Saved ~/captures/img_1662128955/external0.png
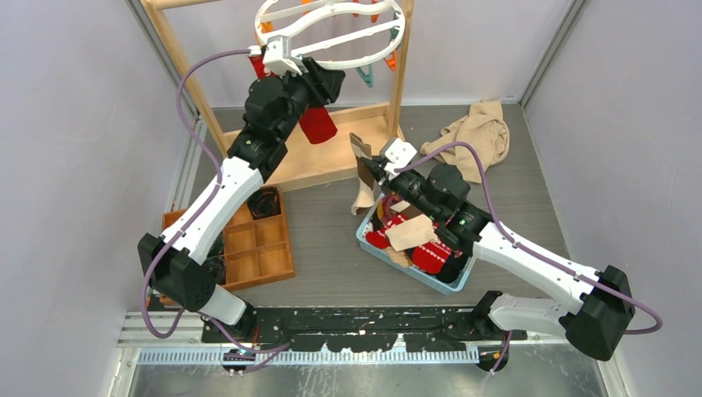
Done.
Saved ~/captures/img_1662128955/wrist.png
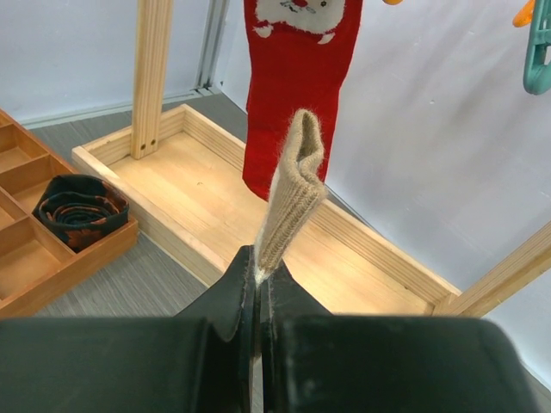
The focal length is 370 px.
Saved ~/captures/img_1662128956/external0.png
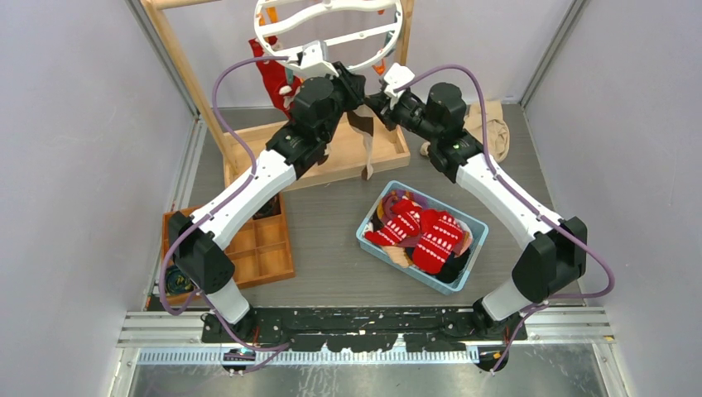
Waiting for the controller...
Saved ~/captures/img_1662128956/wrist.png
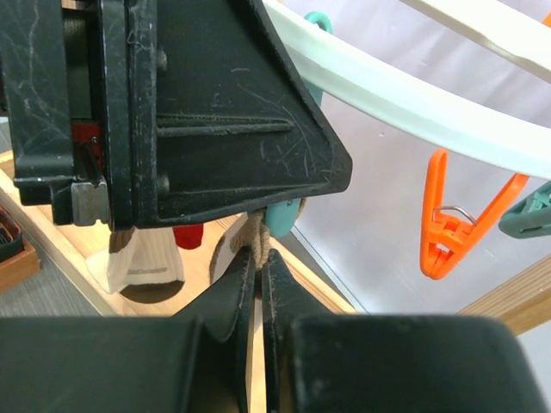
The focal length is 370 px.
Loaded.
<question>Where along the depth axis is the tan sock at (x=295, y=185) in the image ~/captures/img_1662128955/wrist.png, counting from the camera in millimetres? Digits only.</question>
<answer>99</answer>
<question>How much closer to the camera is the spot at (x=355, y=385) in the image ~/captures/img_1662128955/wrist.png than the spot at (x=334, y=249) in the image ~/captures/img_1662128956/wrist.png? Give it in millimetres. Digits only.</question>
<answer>602</answer>
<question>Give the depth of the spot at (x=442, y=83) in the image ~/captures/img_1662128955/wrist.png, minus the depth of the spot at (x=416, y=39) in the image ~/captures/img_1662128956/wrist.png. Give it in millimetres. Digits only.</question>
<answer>110</answer>
